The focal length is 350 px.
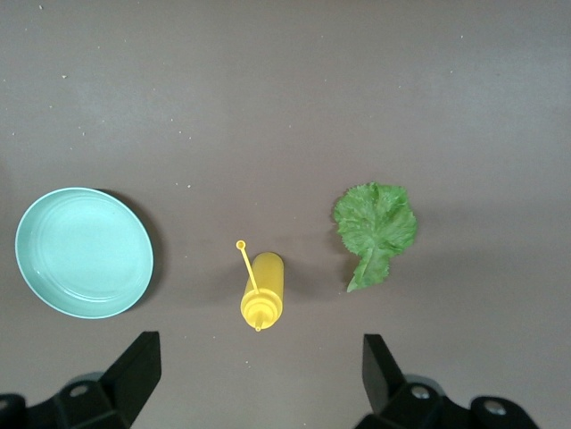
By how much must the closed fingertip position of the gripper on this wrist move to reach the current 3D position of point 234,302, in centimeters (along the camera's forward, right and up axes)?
(37.4, -7.2, -7.5)

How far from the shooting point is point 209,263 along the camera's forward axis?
0.524 m

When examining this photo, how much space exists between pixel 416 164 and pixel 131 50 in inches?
16.73

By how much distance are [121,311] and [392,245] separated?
0.412m

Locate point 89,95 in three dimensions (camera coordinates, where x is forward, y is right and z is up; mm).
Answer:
(476, -276, 168)

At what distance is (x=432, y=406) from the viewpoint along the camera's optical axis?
9.8 centimetres

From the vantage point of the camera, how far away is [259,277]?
42.0 cm

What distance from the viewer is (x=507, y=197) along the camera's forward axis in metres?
0.504

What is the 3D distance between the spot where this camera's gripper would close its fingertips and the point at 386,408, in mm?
76

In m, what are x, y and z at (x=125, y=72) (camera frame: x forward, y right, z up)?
(0.470, -0.223, 0.196)

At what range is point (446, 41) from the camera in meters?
0.462

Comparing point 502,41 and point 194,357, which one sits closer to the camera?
point 502,41

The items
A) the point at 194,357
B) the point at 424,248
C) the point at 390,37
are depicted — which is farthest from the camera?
the point at 194,357

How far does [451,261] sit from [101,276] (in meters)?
0.533

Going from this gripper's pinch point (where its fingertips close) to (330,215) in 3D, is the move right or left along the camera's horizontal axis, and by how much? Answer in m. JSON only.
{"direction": "right", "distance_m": 0.074}

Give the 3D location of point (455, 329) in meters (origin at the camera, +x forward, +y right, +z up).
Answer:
(0.545, 0.267, -0.180)

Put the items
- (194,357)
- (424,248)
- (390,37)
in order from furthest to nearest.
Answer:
(194,357) → (424,248) → (390,37)

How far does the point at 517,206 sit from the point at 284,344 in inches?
16.23

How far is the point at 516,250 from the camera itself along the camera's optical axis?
51.9 cm

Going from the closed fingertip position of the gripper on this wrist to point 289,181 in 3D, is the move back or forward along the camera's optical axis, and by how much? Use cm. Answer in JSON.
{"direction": "forward", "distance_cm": 33.6}

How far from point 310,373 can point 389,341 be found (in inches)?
5.45

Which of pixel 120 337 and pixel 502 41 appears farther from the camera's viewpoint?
pixel 120 337

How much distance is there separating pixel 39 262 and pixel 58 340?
5.35 inches

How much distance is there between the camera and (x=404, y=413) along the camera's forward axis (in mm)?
95

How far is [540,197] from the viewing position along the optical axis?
0.504 metres

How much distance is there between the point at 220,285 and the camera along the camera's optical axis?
532 millimetres

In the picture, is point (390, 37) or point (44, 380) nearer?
point (390, 37)
